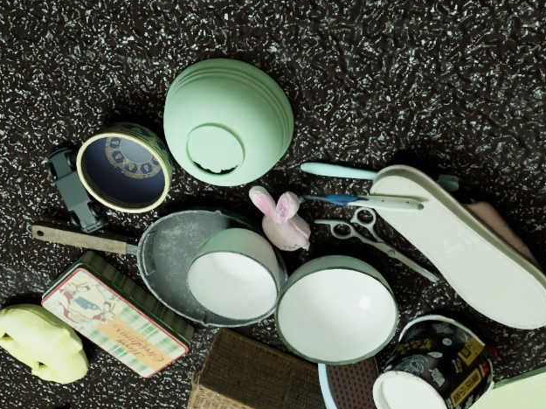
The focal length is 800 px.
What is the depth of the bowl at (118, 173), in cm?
95.5
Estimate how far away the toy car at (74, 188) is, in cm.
101.1
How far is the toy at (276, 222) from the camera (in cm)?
96.6
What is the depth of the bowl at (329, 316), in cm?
102.0
